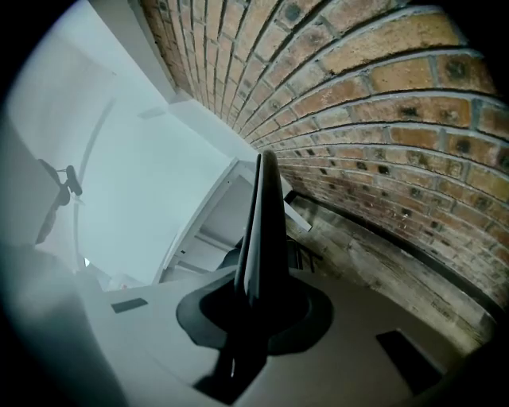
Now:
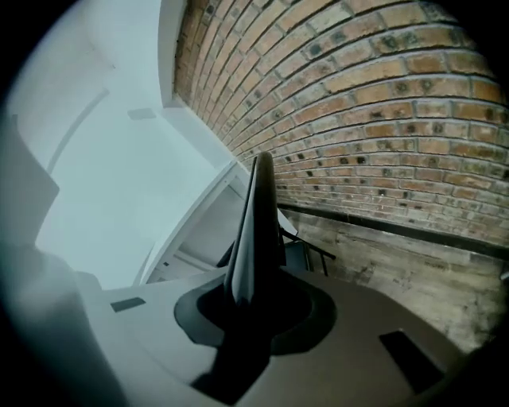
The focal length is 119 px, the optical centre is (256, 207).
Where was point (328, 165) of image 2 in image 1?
[343, 167]
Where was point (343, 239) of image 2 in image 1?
[356, 246]
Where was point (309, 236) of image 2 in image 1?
[322, 234]
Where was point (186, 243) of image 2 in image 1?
[206, 226]
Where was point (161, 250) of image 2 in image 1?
[178, 242]
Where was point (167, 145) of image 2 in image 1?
[180, 141]
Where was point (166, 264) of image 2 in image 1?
[183, 252]
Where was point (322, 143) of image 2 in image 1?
[333, 141]
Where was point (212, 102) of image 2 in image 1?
[211, 93]
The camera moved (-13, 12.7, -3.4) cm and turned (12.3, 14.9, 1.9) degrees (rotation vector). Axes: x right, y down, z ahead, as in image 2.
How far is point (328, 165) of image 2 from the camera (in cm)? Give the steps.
Match in image 1: (343, 167)
Lens distortion: too large to triangulate
Estimated depth: about 47.4 cm
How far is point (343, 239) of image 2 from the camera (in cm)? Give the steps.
Match in image 1: (356, 246)
Lens distortion: too large to triangulate
Estimated depth: about 64.3 cm
